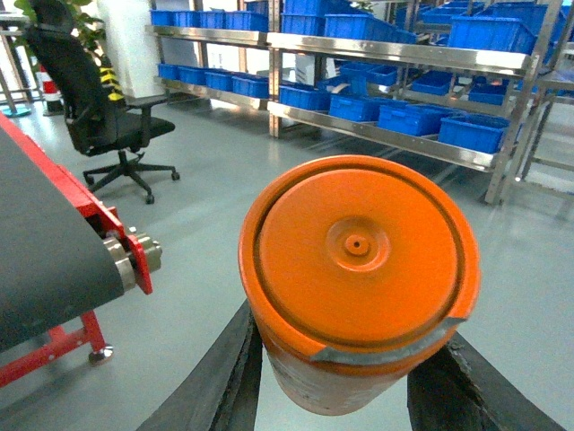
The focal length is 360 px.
> is the camera less than 42 mm away from the spot at pixel <369, 378>
No
> I want to know how far the spot at pixel <102, 271> is from the spot at pixel <299, 196>. Report lengths in mm. Just the number.
516
> Measure the spot at pixel <326, 308> to the spot at pixel <485, 394>, straight line. Report lengths in mm. Just the number.
35
> Estimate the distance between the camera and the spot at pixel <517, 39>. Report lengths in mm. Just the number.
1905
> Of the spot at pixel <485, 394> and the spot at pixel <102, 271>, is the latter farther from the camera?
Yes
> Camera-to-spot at pixel <478, 373> range? Report lengths in mm. Just the number.
71
> Is the spot at pixel <326, 308> nearer than 80 mm to the camera or not?
Yes
